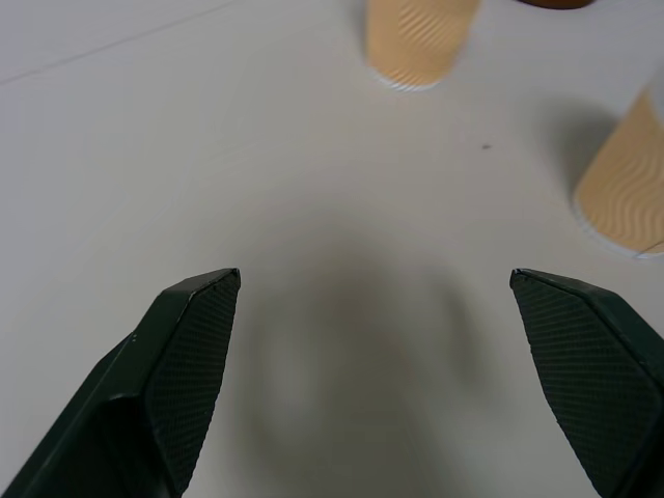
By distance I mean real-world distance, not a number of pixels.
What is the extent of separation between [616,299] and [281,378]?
114 mm

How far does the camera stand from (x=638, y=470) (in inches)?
2.41

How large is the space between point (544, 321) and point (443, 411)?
0.071 meters

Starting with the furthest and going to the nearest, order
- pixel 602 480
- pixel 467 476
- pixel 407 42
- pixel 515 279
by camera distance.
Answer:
1. pixel 407 42
2. pixel 467 476
3. pixel 515 279
4. pixel 602 480

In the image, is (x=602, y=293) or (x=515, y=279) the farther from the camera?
(x=515, y=279)

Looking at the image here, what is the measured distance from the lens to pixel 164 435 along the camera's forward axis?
0.064 m

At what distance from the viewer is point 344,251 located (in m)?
0.186

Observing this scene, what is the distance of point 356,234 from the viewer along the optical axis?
7.55 inches

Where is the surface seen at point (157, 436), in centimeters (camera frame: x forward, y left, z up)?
(6.2, 2.7, -2.8)

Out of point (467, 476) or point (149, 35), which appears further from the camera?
point (149, 35)

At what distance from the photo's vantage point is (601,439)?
0.231 ft

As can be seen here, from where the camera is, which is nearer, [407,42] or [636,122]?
[636,122]

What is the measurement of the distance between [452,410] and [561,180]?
14.1cm

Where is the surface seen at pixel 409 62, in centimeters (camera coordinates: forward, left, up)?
(22.3, -4.2, 10.3)

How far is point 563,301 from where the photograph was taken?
0.081 metres

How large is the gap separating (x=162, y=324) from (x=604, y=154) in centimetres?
19.8

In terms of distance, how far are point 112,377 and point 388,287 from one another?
130mm

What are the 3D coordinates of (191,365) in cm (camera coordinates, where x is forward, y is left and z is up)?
(7.3, 2.5, -2.1)

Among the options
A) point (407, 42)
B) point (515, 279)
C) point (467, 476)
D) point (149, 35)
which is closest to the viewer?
point (515, 279)

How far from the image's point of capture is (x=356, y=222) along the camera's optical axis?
0.642ft

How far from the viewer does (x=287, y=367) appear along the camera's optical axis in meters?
0.156

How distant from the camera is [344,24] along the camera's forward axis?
0.903 feet
